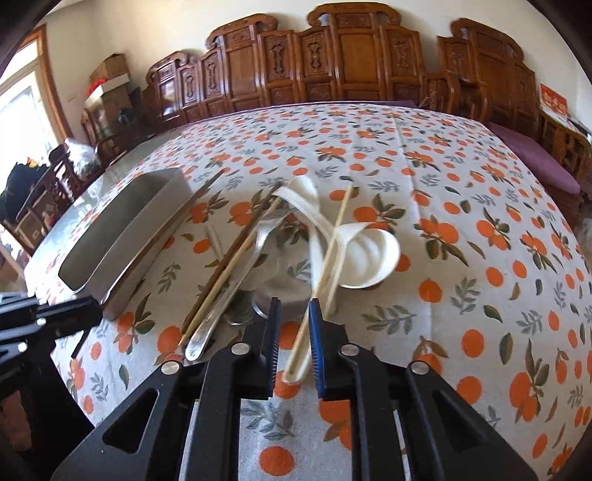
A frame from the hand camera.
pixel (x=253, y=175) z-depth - 311 mm
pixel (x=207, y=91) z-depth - 1209 mm
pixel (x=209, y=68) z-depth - 1100 mm
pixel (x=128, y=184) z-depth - 275 mm
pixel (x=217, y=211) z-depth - 265 mm
